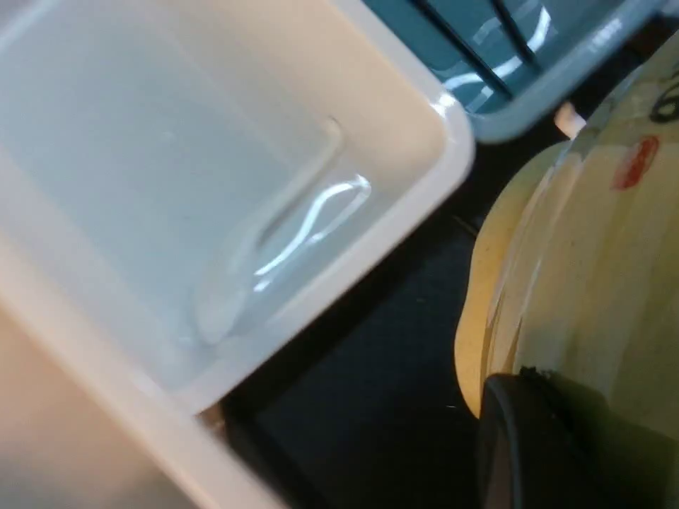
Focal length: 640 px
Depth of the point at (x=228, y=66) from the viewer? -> 41.7 cm
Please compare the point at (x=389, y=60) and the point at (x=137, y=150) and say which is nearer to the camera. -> the point at (x=389, y=60)
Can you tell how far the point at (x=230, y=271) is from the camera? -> 39.1 cm
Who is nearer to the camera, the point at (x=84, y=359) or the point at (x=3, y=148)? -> the point at (x=84, y=359)
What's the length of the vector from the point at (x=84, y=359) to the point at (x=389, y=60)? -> 21.5 cm
